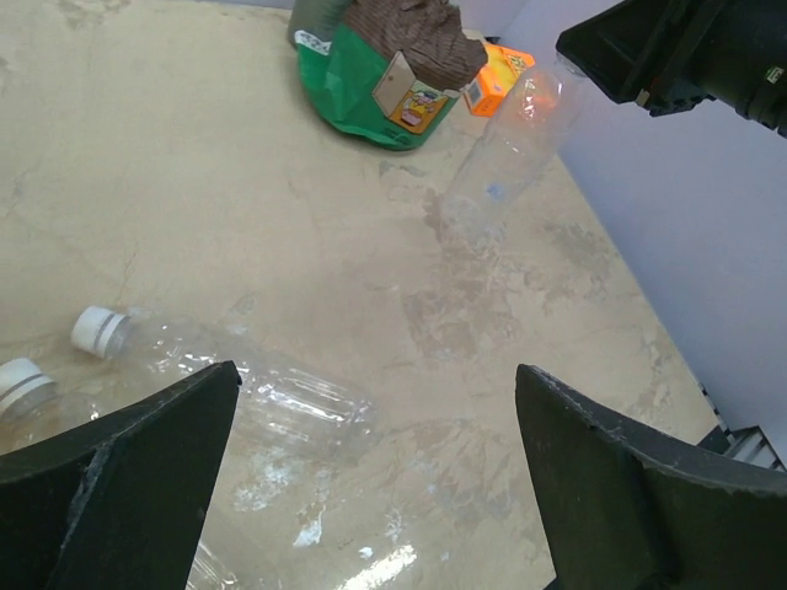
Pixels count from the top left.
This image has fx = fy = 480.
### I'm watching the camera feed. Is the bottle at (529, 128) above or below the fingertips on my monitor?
The bottle at (529, 128) appears above the fingertips in the shot.

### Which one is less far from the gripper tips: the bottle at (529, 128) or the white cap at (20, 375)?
Of the bottle at (529, 128) and the white cap at (20, 375), the one with less distance to the fingertips is the white cap.

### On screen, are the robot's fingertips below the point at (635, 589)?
No.

